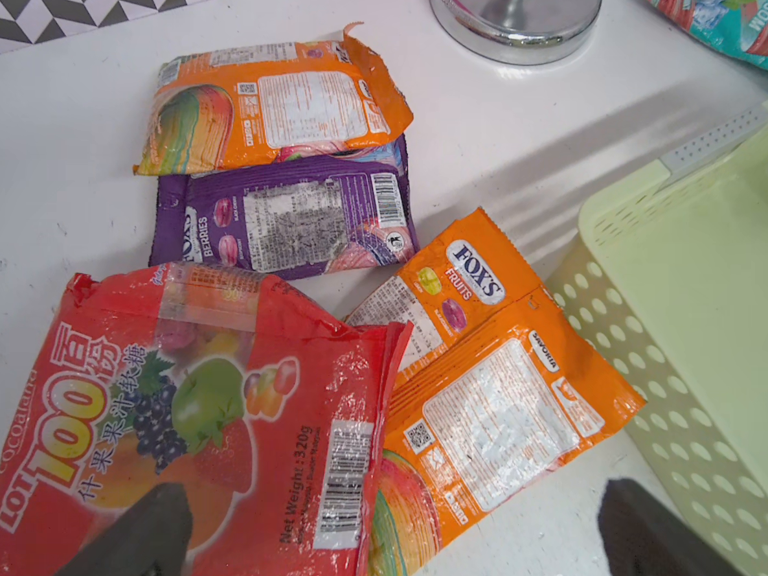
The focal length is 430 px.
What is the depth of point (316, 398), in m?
0.203
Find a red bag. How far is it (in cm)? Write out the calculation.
Pixel: (201, 380)
Edges: (14, 416), (374, 480)
Apparent span = sqrt((374 - 14)^2 + (480 - 416)^2) = 366 px
Actual span ≈ 16.7 cm
Depth = focal length * actual span / apparent span = 430 * 16.7 / 366 = 19.6 cm
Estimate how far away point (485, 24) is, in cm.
34.4
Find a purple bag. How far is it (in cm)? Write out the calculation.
Pixel: (300, 218)
Edges: (153, 240), (408, 198)
Apparent span = sqrt((408 - 153)^2 + (240 - 198)^2) = 258 px
Actual span ≈ 16.3 cm
Depth = focal length * actual span / apparent span = 430 * 16.3 / 258 = 27.2 cm
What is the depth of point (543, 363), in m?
0.233
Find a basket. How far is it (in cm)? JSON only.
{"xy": [757, 275], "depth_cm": 28.5}
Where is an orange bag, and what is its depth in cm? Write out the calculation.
Pixel: (261, 105)
Edges: (150, 119), (392, 81)
Apparent span = sqrt((392 - 150)^2 + (119 - 81)^2) = 245 px
Actual span ≈ 15.8 cm
Depth = focal length * actual span / apparent span = 430 * 15.8 / 245 = 27.7 cm
